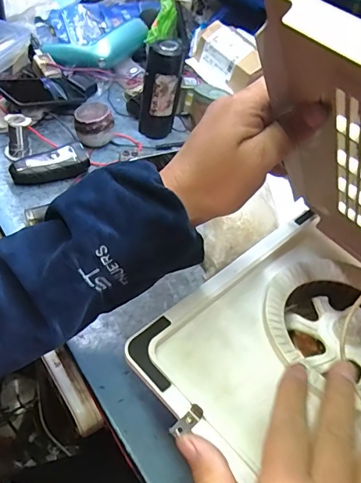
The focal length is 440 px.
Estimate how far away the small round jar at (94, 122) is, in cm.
71.0
